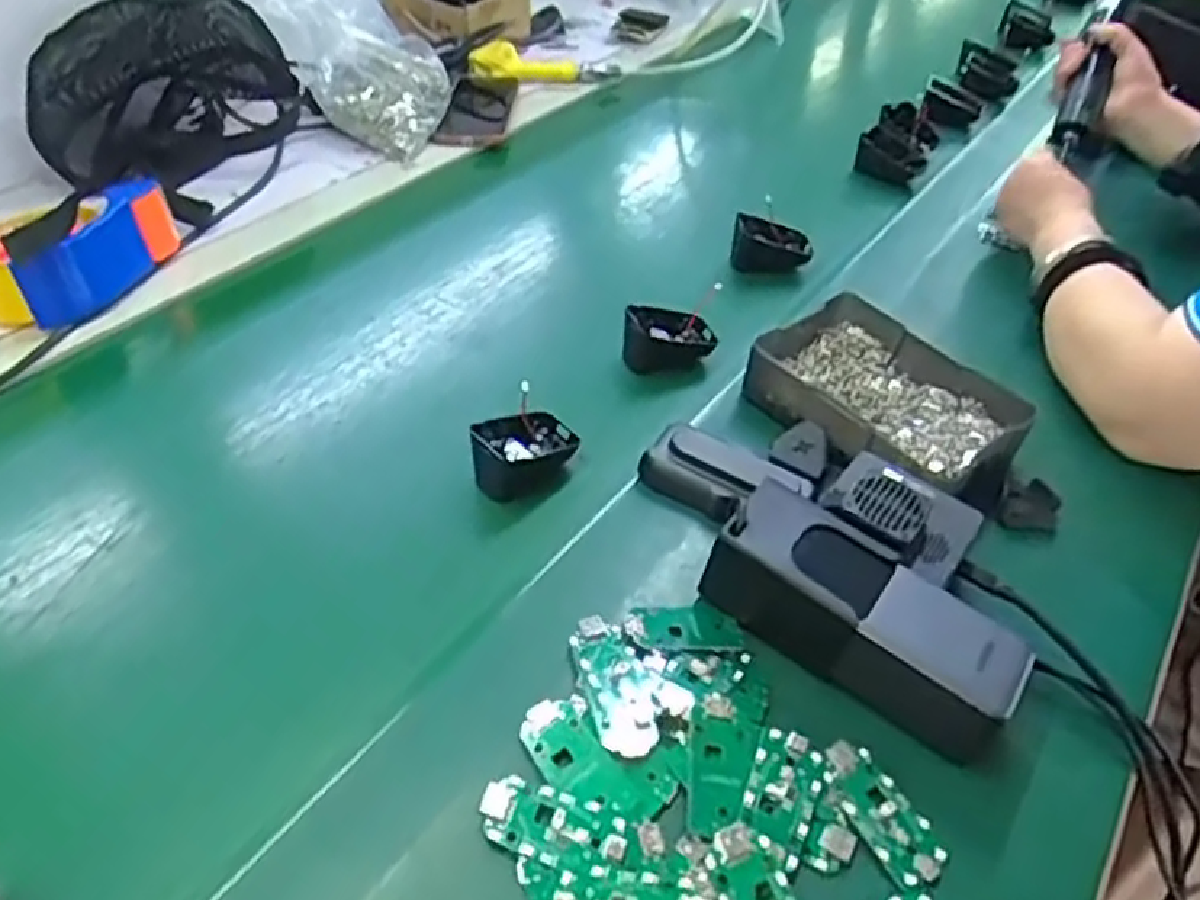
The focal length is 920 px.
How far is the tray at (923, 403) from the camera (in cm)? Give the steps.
Opposite edges: (756, 339), (1011, 470)
Real size ≈ 19.6 cm
Size in the image = √((1011 - 756)² + (470 - 339)²) = 287 px
Depth = focal length · real size / size in the image = 920 · 19.6 / 287 = 62.8 cm
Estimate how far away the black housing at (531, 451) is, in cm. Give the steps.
Opposite edges: (470, 444), (580, 444)
Real size ≈ 7.1 cm
Size in the image = 580 - 470 = 110 px
Depth = focal length · real size / size in the image = 920 · 7.1 / 110 = 59.4 cm
